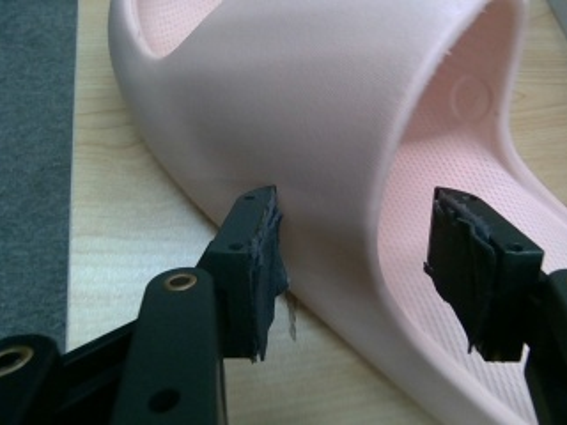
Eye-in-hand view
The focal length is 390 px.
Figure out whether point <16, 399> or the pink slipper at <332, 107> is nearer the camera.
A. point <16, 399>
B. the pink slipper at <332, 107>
A
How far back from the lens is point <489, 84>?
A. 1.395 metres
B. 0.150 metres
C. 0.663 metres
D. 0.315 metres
B
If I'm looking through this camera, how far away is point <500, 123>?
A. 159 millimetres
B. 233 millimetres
A
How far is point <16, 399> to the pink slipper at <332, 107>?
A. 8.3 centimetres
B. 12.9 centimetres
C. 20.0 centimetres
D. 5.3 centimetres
A
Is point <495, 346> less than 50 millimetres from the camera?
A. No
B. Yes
A
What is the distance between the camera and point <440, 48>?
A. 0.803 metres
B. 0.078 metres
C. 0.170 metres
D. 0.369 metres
B
